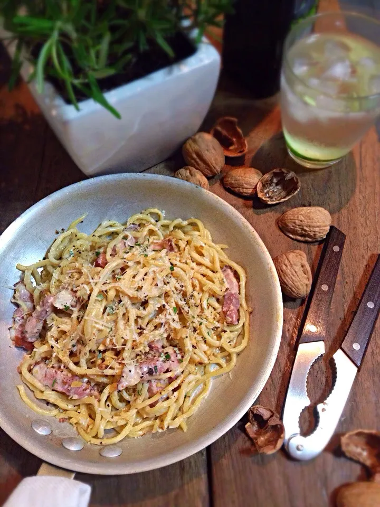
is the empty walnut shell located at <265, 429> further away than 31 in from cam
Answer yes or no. no
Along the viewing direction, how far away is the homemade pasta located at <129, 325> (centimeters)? 37.6 cm
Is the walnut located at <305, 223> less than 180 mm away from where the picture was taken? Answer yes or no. no
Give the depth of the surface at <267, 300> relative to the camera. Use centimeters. 38.6 cm
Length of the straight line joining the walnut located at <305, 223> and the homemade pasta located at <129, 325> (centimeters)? 16.1 cm
